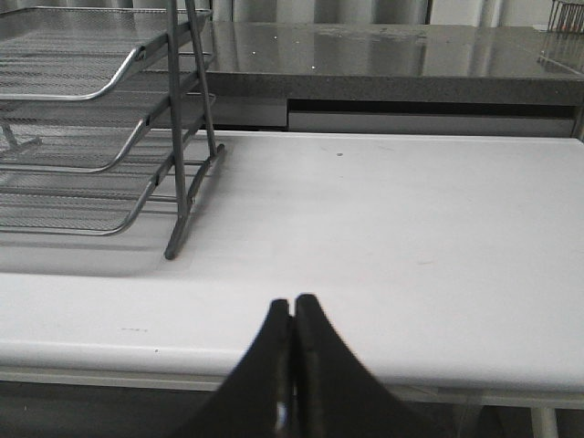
> Tell me if point (556, 26) is farther away than point (31, 331).
yes
> Could you estimate how far point (52, 31) is from the camera?
60.0 centimeters
> Is point (199, 245) or is point (380, 149) the farther one from the camera?
point (380, 149)
> Is point (90, 349) nearer to the camera than point (421, 86), or the other way round?
point (90, 349)
